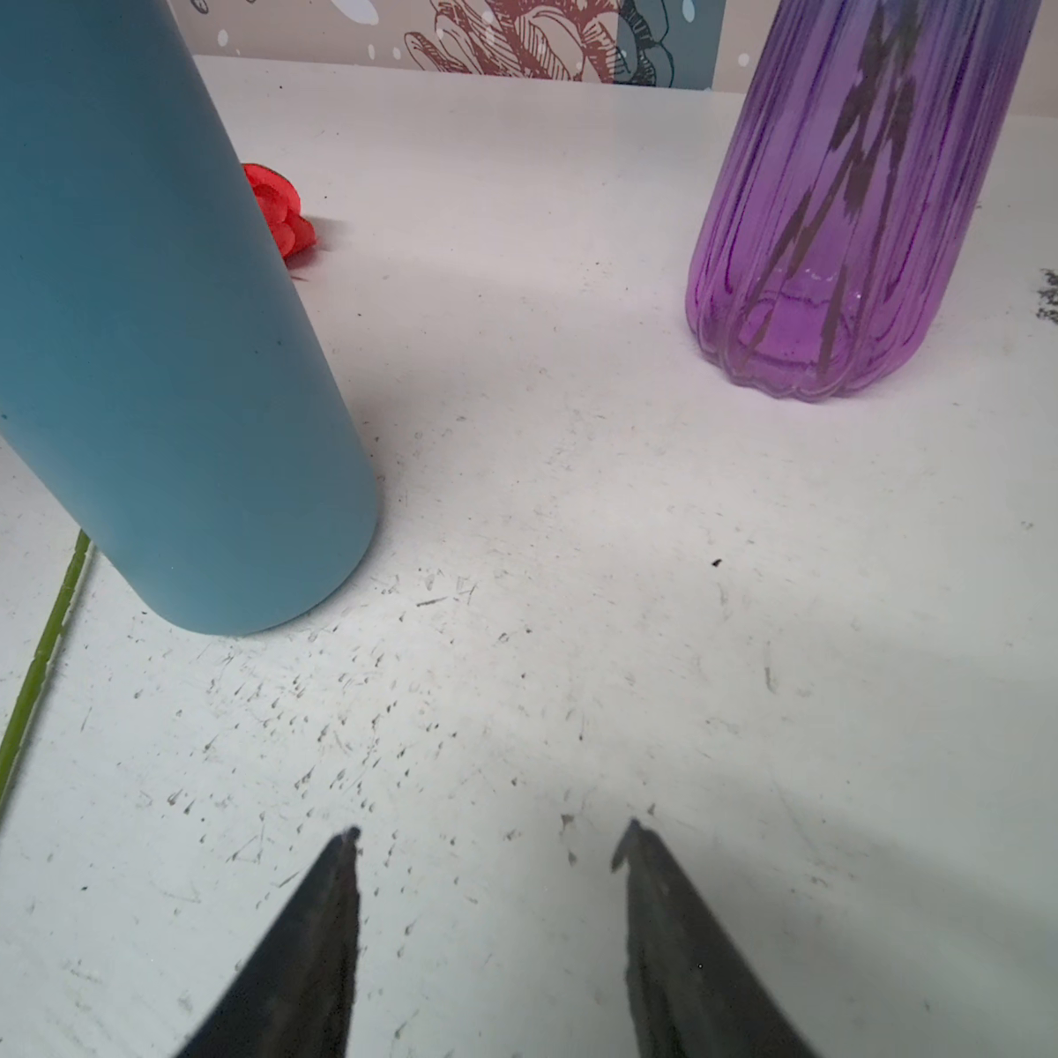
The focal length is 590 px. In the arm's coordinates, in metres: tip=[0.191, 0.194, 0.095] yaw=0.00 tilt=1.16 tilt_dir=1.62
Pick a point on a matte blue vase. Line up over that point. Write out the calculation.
Matte blue vase: at (5, 148)
Spot straight below the gripper: (524, 937)
Error right in the picture ≈ -0.081 m
Error up in the picture ≈ 0.100 m
Picture right, in the arm's axes = (cos(yaw), sin(yaw)) = (cos(0.00), sin(0.00)) = (1.000, 0.000)
Picture up, in the arm's axes = (-sin(yaw), cos(yaw)) = (0.000, 1.000)
Move = error right · picture right + error up · picture up = -0.081 · (1.000, 0.000) + 0.100 · (0.000, 1.000) = (-0.081, 0.100) m
Target = tip + move = (0.191, 0.194) + (-0.081, 0.100) = (0.110, 0.294) m
Length of the move = √((-0.081)² + 0.100²) = 0.129 m
Lined up already (within 0.02 m)? 0.129 ≥ 0.02, so no
